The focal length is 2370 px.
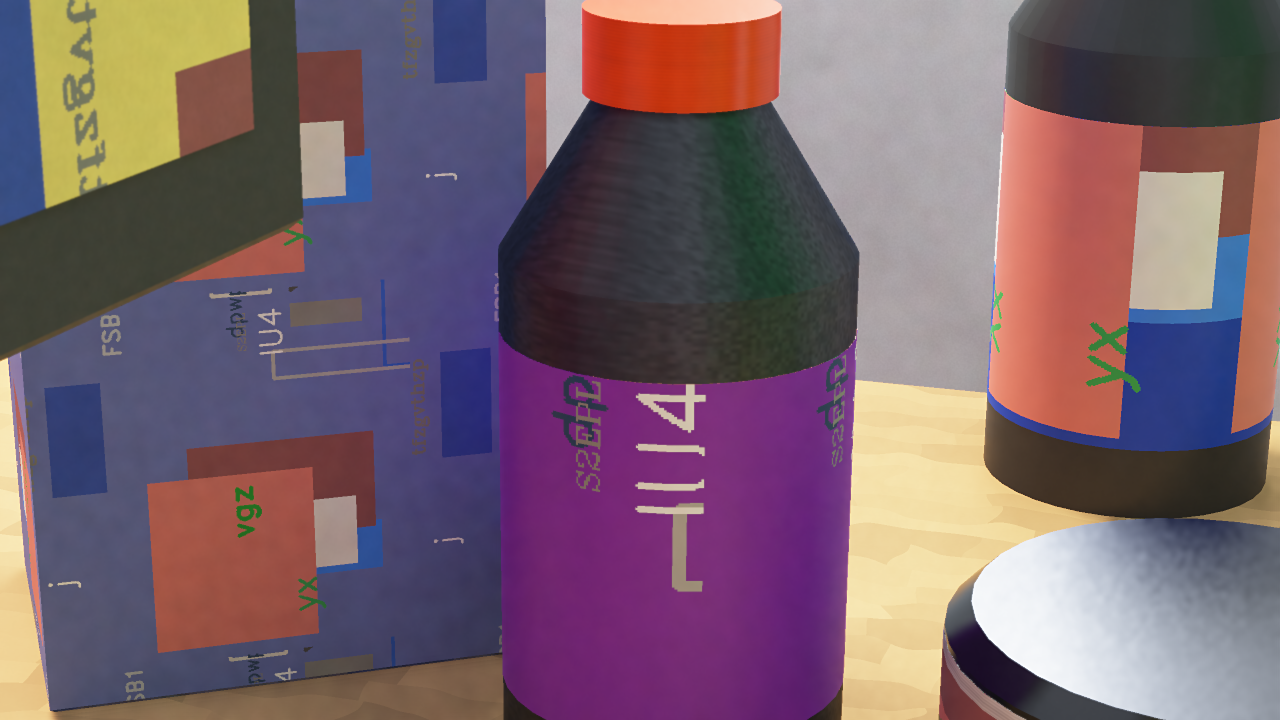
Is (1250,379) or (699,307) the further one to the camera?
(1250,379)

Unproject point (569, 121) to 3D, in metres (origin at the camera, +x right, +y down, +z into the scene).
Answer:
(-0.028, -0.095, 0.948)

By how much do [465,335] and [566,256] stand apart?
2.43 inches

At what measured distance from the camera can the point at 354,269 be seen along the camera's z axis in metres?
0.395

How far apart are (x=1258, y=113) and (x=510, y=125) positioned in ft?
0.526

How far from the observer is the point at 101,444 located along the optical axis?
15.42 inches

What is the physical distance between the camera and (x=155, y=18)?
20.8cm

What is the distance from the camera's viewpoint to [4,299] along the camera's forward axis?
7.67 inches

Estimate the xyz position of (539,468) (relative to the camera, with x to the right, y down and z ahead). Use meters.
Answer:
(-0.015, 0.016, 0.359)

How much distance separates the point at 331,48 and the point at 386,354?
0.053 metres

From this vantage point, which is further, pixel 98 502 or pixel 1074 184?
pixel 1074 184

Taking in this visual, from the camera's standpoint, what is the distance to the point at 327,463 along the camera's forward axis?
1.328 ft

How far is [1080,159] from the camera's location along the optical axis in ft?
1.547

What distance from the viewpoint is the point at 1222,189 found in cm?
46.9

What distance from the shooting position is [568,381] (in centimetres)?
35.0

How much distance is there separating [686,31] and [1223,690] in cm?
12.2

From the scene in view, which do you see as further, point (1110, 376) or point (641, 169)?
point (1110, 376)

